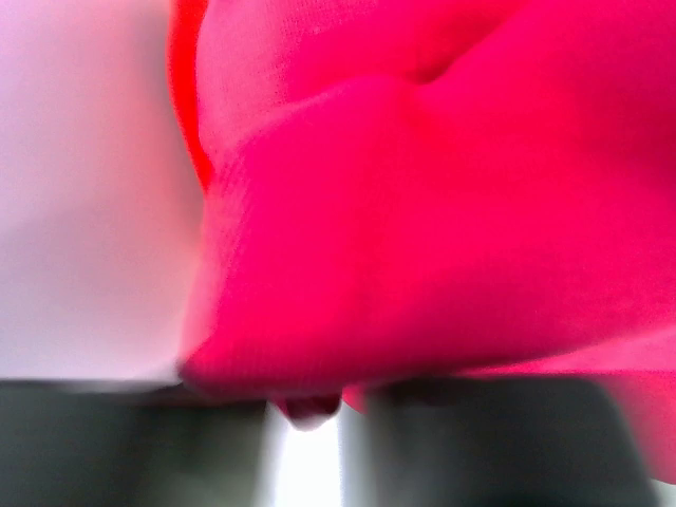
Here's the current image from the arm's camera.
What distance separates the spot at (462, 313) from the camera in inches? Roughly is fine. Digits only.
4
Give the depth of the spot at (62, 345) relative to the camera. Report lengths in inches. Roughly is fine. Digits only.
6
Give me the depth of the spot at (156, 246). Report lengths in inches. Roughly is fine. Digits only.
7
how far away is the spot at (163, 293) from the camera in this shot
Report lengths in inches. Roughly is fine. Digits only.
7
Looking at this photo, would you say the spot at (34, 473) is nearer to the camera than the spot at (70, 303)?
yes
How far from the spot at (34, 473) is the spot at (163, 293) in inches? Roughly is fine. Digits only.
5
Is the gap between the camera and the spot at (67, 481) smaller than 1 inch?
no
